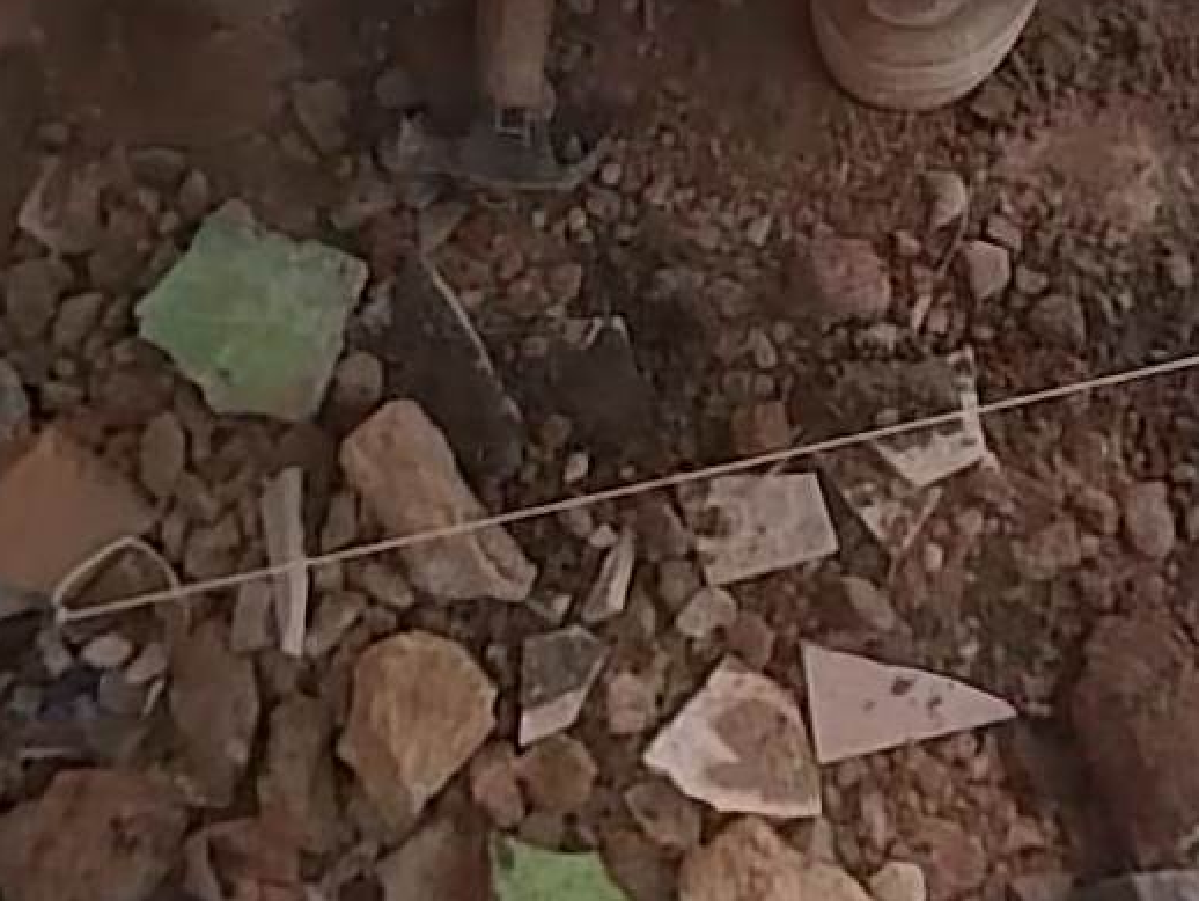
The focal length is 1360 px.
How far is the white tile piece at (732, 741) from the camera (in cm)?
54.6
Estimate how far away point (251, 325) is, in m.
0.570
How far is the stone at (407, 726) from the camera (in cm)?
52.9
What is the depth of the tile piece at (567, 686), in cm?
55.2
